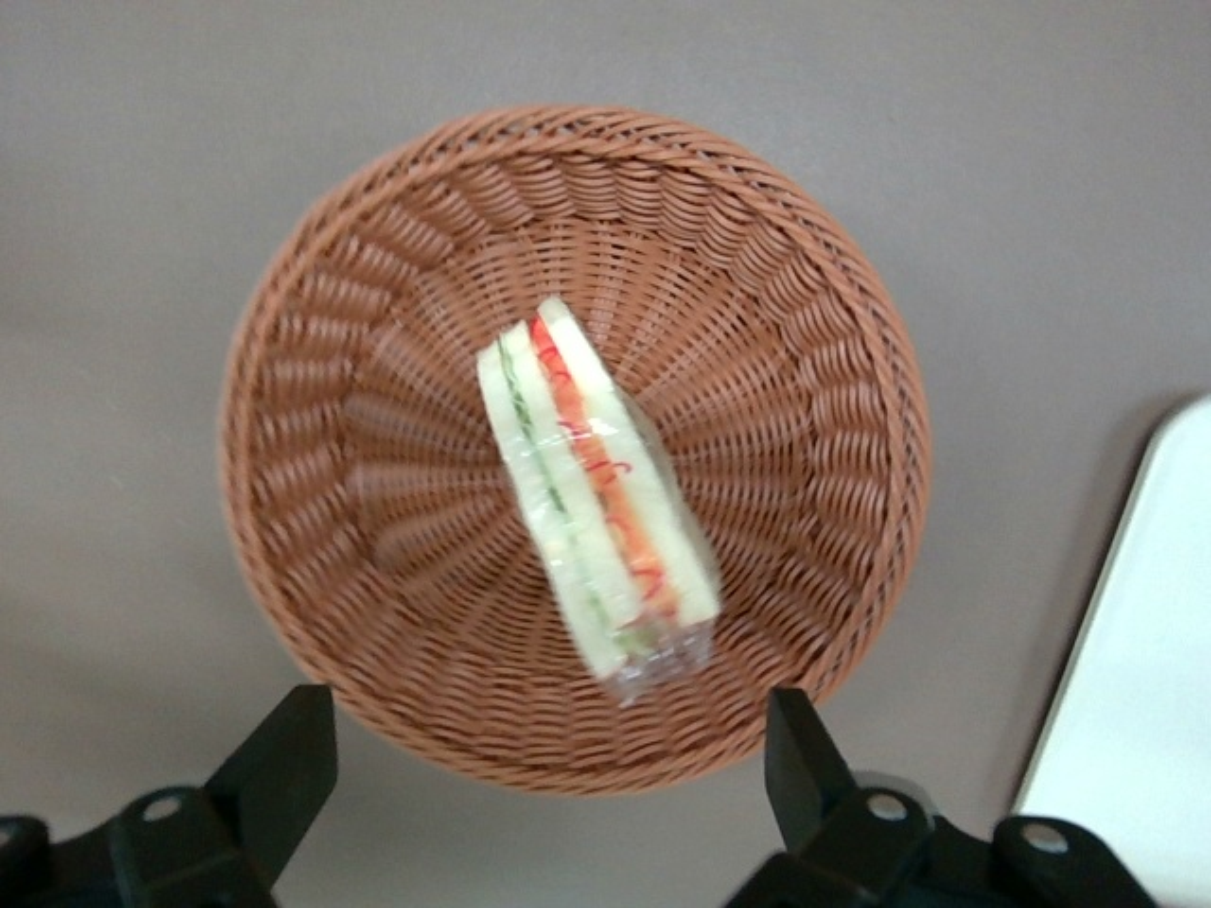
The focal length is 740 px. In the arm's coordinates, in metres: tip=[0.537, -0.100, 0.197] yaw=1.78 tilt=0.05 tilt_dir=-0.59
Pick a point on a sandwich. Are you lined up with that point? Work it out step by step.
Sandwich: pixel (591, 488)
Going straight down, the gripper lands at: (582, 566)
Offset right in the image ≈ 0.003 m
Offset up in the image ≈ 0.023 m
Image right, in the arm's axes = (cos(yaw), sin(yaw)) = (cos(1.78), sin(1.78)) = (-0.208, 0.978)
Image up, in the arm's axes = (-sin(yaw), cos(yaw)) = (-0.978, -0.208)
Move = offset right · image right + offset up · image up = 0.003 · (-0.208, 0.978) + 0.023 · (-0.978, -0.208) = (-0.023, -0.002) m
Target = tip + move = (0.537, -0.100) + (-0.023, -0.002) = (0.514, -0.102) m
Distance to move = √((-0.023)² + (-0.002)²) = 0.023 m
Lined up (within 0.02 m)? 0.023 ≥ 0.02, so no
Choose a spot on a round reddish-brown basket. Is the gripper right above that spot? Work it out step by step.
Round reddish-brown basket: pixel (343, 322)
Going straight down, the gripper lands at: (582, 566)
Offset right in the image ≈ -0.107 m
Offset up in the image ≈ 0.082 m
Image right, in the arm's axes = (cos(yaw), sin(yaw)) = (cos(1.78), sin(1.78)) = (-0.208, 0.978)
Image up, in the arm's axes = (-sin(yaw), cos(yaw)) = (-0.978, -0.208)
Move = offset right · image right + offset up · image up = -0.107 · (-0.208, 0.978) + 0.082 · (-0.978, -0.208) = (-0.058, -0.122) m
Target = tip + move = (0.537, -0.100) + (-0.058, -0.122) = (0.479, -0.222) m
Distance to move = √((-0.058)² + (-0.122)²) = 0.135 m
Lined up (within 0.02 m)? 0.135 ≥ 0.02, so no
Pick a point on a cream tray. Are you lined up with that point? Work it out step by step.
Cream tray: pixel (1149, 663)
Going straight down, the gripper lands at: (582, 566)
Offset right in the image ≈ 0.279 m
Offset up in the image ≈ -0.093 m
Image right, in the arm's axes = (cos(yaw), sin(yaw)) = (cos(1.78), sin(1.78)) = (-0.208, 0.978)
Image up, in the arm's axes = (-sin(yaw), cos(yaw)) = (-0.978, -0.208)
Move = offset right · image right + offset up · image up = 0.279 · (-0.208, 0.978) + (-0.093) · (-0.978, -0.208) = (0.033, 0.292) m
Target = tip + move = (0.537, -0.100) + (0.033, 0.292) = (0.570, 0.192) m
Distance to move = √(0.033² + 0.292²) = 0.294 m
Lined up (within 0.02 m)? 0.294 ≥ 0.02, so no
